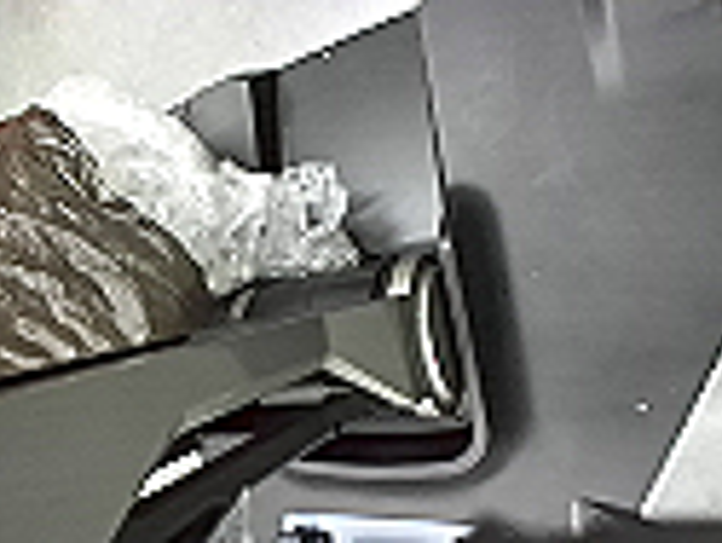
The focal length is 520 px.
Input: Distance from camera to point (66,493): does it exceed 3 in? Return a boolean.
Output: true
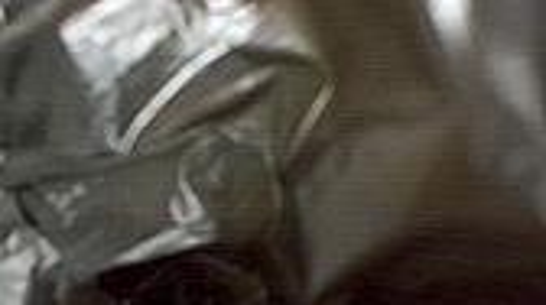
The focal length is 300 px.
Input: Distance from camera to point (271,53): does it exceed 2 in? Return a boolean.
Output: true
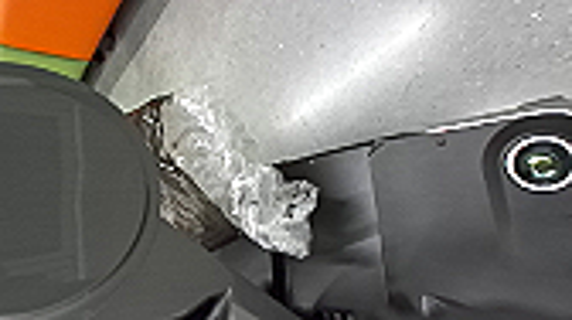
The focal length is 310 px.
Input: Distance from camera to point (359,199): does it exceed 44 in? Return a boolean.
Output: false
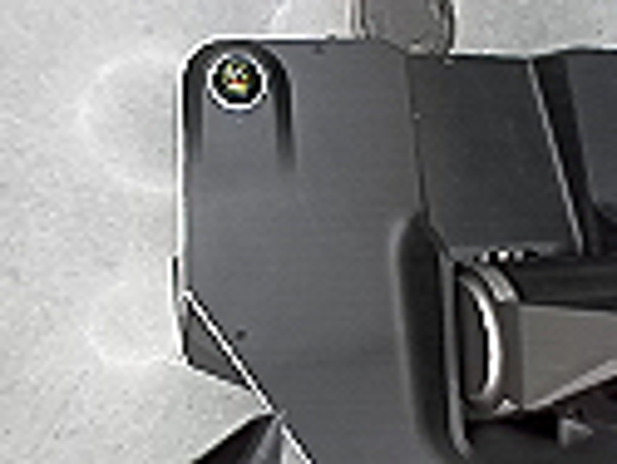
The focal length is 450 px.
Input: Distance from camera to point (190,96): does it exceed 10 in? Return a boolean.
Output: true
